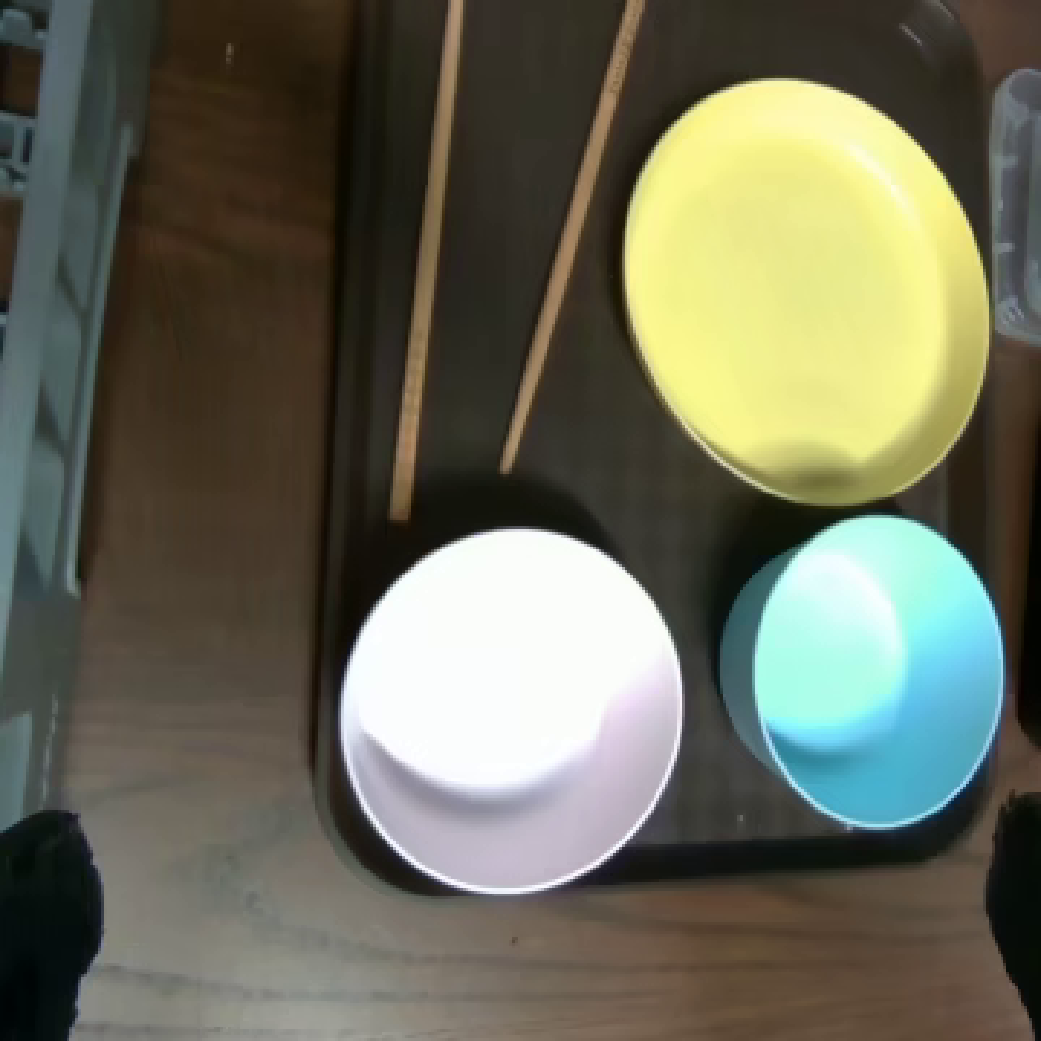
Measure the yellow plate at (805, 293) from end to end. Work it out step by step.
Real size ≈ 18.3 cm
Edge pixels: (806, 85), (806, 501)
Size in the image = 501 - 85 = 416 px
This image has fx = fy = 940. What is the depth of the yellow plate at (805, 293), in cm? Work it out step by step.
Distance = focal length · real size / size in the image = 940 · 18.3 / 416 = 41.4 cm
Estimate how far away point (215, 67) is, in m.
0.34
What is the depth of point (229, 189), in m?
0.34
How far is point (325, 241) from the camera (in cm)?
35.0
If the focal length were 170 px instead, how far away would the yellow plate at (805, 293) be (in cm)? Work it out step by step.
Distance = focal length · real size / size in the image = 170 · 18.3 / 416 = 7.5 cm
